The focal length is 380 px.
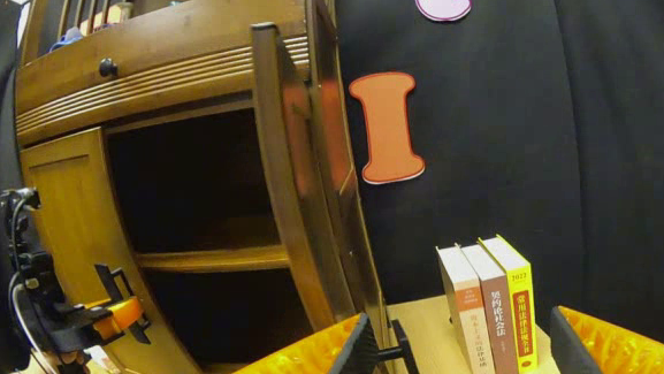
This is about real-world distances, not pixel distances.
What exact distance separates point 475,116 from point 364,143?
0.334 meters

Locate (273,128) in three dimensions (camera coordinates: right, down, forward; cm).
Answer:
(-2.6, -2.7, 15.2)

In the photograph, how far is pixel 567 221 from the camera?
98.3 cm

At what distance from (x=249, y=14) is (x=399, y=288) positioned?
923mm

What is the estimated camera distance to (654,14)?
1.836ft

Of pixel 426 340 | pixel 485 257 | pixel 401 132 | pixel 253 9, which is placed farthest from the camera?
pixel 401 132

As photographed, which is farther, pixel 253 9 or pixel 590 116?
pixel 590 116

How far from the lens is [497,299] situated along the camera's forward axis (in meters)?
0.513

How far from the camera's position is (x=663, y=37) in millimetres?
555

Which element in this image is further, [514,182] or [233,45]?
[514,182]

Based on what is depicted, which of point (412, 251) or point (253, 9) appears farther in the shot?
point (412, 251)

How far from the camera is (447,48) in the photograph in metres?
0.950

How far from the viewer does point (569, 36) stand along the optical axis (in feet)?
2.979

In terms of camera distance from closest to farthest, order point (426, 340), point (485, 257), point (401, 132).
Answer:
point (485, 257) < point (426, 340) < point (401, 132)

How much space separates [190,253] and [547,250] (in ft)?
3.294

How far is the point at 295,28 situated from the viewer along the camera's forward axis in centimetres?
42.0

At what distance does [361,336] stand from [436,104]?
3.093 ft

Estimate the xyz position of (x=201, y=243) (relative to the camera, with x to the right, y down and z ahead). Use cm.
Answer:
(-25.5, 12.4, 66.9)

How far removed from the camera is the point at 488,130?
3.186 ft

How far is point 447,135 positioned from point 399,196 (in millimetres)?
237

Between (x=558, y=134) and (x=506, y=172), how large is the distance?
222 millimetres

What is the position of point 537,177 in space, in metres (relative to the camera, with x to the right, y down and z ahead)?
(0.611, -0.021, 0.975)

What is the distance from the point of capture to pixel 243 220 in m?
0.807
